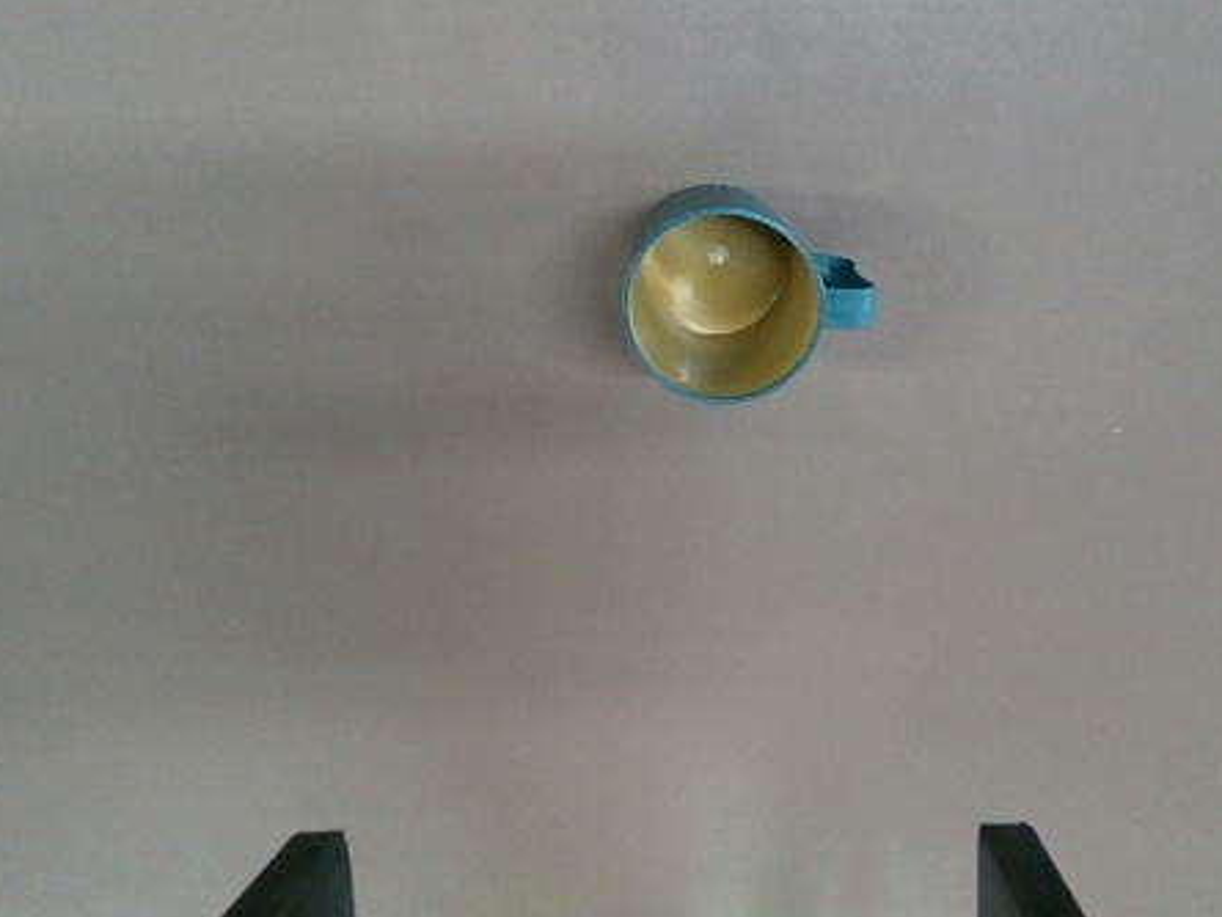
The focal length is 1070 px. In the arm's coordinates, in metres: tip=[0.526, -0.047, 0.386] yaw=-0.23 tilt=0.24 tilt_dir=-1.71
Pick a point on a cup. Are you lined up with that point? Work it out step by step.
Cup: at (733, 304)
Spot straight below the gripper: (686, 305)
Error right in the image ≈ 0.024 m
Error up in the image ≈ 0.000 m
Image right, in the arm's axes = (cos(yaw), sin(yaw)) = (cos(-0.23), sin(-0.23)) = (0.974, -0.228)
Image up, in the arm's axes = (-sin(yaw), cos(yaw)) = (0.228, 0.974)
Move = error right × image right + error up × image up = 0.024 × (0.974, -0.228) + 0.000 × (0.228, 0.974) = (0.023, -0.005) m
New position = tip + move = (0.526, -0.047) + (0.023, -0.005) = (0.549, -0.052) m
Length of the move = √(0.023² + (-0.005)²) = 0.024 m
Lined up (within 0.02 m)? 0.024 ≥ 0.02, so no
